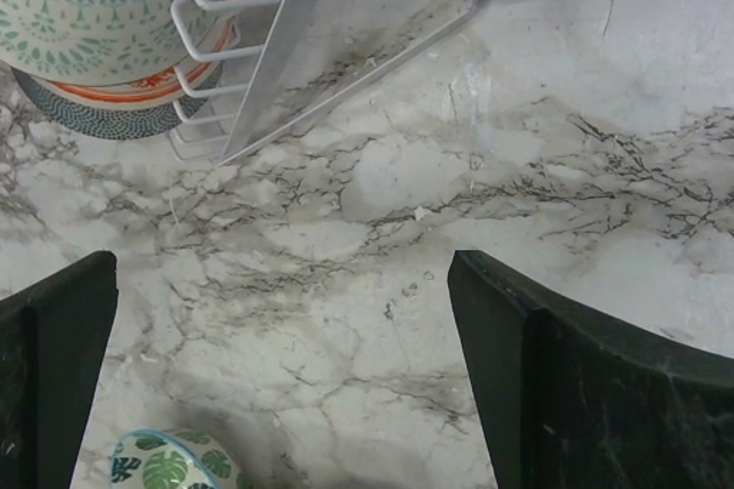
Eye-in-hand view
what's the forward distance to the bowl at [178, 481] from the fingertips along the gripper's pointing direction 2.6 cm.
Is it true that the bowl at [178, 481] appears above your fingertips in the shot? No.
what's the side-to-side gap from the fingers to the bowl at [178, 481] Left 9.7 cm.
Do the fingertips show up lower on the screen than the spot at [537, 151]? Yes.
